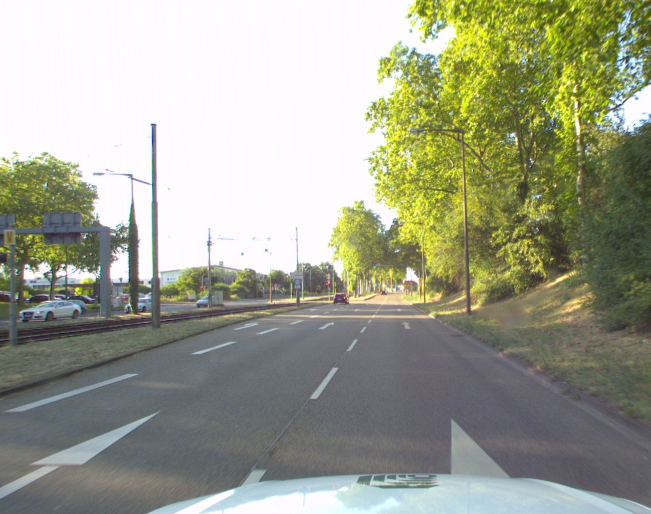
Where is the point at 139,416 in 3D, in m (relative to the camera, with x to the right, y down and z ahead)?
(-2.37, 2.07, 6.62)

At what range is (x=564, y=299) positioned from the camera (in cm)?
1832

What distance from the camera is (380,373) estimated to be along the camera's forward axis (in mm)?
9173

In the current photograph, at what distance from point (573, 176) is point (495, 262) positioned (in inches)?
395

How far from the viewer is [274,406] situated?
6.94 m

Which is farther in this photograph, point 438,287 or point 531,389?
point 438,287

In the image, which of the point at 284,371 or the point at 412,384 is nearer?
the point at 412,384

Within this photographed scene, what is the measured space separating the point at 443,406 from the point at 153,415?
3871mm

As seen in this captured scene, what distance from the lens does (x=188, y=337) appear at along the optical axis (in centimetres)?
1769

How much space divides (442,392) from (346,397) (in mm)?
1479

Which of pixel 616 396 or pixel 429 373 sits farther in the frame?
pixel 429 373

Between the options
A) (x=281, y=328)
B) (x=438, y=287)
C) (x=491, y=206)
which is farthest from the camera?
(x=438, y=287)

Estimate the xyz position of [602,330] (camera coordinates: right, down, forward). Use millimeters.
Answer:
(7098, 1855, 11452)

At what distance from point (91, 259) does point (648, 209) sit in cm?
6934

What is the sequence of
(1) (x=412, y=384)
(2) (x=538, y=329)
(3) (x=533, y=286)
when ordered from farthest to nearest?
(3) (x=533, y=286), (2) (x=538, y=329), (1) (x=412, y=384)

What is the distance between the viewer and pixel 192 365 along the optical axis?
11.4m

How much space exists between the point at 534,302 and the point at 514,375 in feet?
45.6

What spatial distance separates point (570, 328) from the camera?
13.0m

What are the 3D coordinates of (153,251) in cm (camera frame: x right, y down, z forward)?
(-658, -16, 2038)

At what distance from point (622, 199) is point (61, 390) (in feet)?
42.3

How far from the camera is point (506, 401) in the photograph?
20.9ft

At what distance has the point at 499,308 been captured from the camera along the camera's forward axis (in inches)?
931

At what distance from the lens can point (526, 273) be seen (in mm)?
25537
